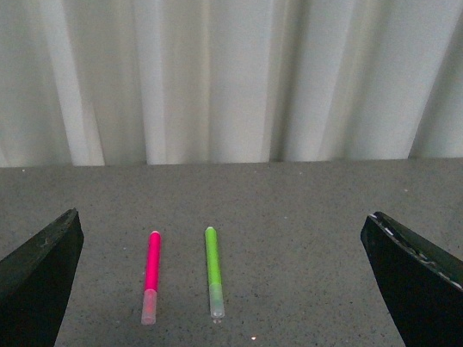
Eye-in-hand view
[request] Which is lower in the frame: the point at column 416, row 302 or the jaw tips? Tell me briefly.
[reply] The point at column 416, row 302 is lower in the frame.
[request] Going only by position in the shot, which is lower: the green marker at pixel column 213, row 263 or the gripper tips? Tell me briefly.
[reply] The green marker at pixel column 213, row 263 is lower in the shot.
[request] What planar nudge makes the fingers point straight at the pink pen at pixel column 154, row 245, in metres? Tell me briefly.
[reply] Jog 0.054 m to the left and 0.281 m down.
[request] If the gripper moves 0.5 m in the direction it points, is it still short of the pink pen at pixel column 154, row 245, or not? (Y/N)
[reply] N
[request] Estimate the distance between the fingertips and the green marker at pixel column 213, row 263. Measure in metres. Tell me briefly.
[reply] I'd put it at 0.358 m.
